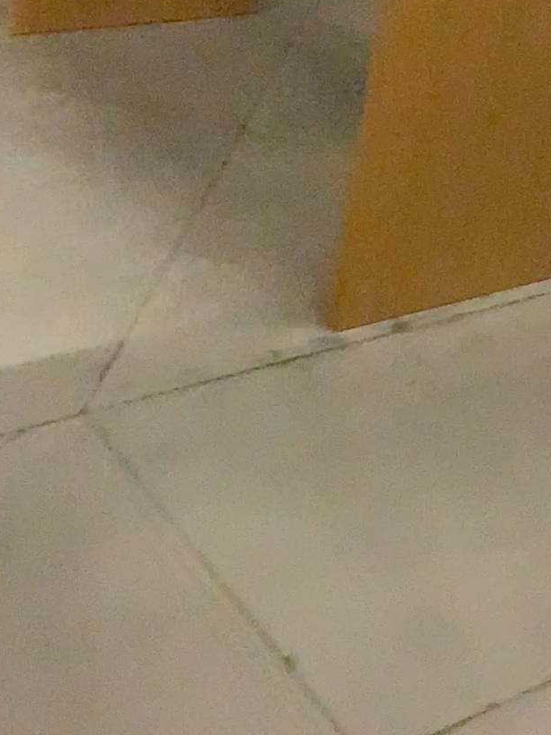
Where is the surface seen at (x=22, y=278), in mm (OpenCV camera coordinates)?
(-495, -175, 2800)

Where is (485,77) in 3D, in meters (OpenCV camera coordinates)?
(0.39, -0.55, 2.65)

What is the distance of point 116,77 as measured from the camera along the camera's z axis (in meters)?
3.70

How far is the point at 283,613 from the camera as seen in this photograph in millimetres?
2134

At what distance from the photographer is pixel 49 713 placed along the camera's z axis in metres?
1.92

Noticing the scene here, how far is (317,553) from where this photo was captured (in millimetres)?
2253

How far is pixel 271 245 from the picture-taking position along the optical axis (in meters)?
3.06

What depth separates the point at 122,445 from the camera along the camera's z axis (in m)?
2.40

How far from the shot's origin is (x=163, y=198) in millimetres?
3158

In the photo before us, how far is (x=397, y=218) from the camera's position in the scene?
2.74m

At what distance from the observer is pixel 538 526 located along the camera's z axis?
2.38 meters

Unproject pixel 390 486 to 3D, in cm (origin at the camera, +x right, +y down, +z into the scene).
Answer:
(20, 20, 242)
